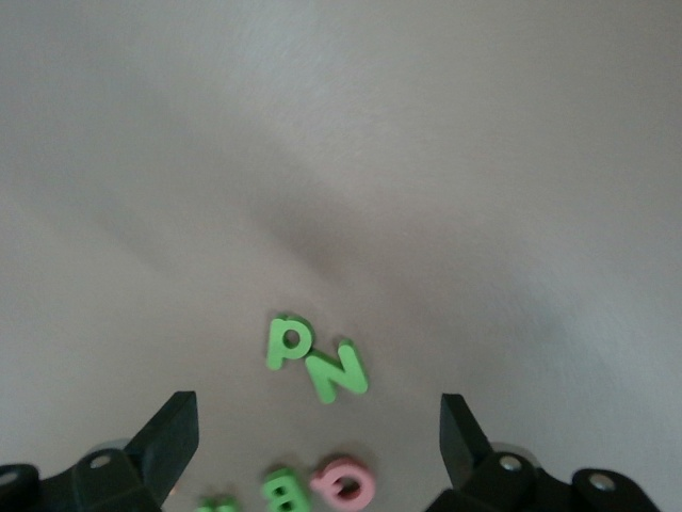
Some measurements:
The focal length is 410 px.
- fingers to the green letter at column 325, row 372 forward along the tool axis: 7.8 centimetres
